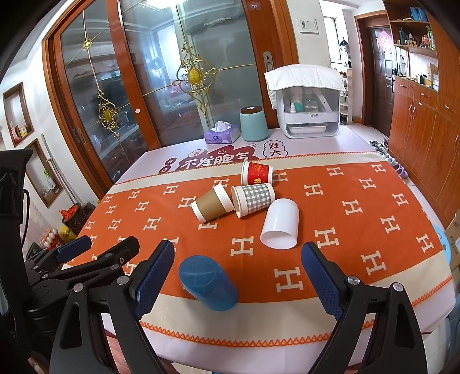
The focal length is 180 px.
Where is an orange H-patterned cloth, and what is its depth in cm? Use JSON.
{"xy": [359, 230], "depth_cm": 31.6}
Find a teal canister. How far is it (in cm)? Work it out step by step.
Pixel: (253, 123)
Edge pixels: (240, 127), (266, 120)
Size in pixels = √((266 - 240)² + (127 - 120)²) = 27 px
Real size ≈ 11.1 cm
Distance = focal length · real size / size in pixels = 180 · 11.1 / 27 = 74.0 cm
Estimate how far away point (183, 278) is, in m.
0.21
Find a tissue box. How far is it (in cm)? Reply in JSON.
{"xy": [221, 133], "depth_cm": 75.0}
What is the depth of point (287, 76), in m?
0.52
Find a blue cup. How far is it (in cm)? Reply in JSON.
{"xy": [208, 283], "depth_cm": 20.6}
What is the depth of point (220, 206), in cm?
39.7
